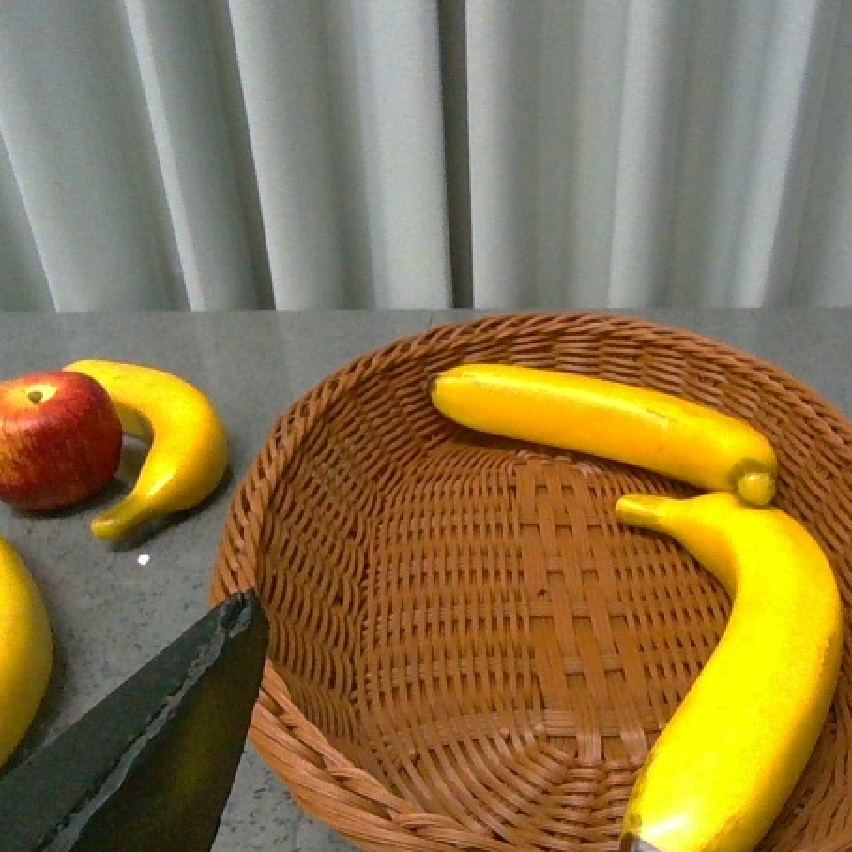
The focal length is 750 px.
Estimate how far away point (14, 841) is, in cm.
5.9
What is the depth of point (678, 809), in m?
0.192
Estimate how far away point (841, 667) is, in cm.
26.2
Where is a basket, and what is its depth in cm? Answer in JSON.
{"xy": [486, 654], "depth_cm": 28.6}
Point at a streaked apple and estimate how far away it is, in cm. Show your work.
Pixel: (44, 428)
Edge pixels: (27, 376), (60, 505)
Apparent size = sqrt((60 - 27)^2 + (505 - 376)^2) = 133 px
Actual size: about 6.7 cm
Depth = focal length * actual size / apparent size = 750 * 6.7 / 133 = 37.8 cm
